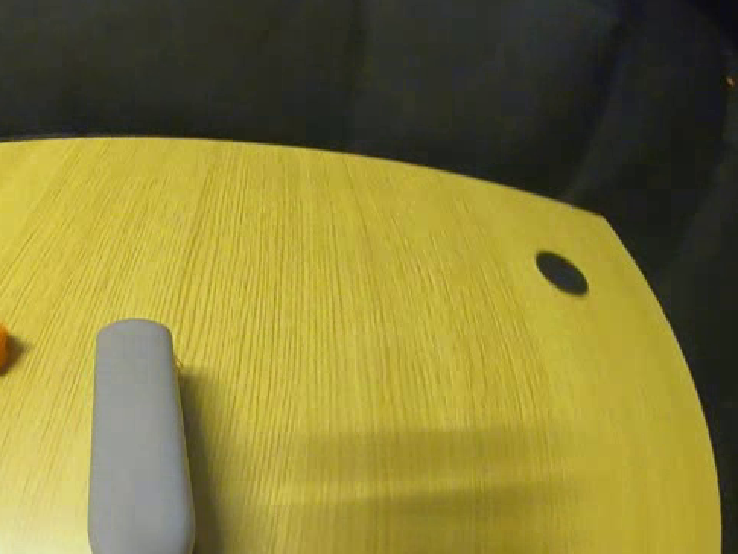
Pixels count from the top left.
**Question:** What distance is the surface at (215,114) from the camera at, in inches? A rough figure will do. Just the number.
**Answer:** 20

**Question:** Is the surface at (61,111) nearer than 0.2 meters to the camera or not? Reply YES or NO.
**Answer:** NO

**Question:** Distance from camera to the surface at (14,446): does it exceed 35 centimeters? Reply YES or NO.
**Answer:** NO

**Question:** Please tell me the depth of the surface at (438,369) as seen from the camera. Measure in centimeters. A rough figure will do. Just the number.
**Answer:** 32

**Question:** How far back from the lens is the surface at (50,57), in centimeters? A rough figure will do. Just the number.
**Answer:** 41

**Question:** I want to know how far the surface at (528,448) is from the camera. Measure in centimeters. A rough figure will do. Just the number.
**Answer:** 30

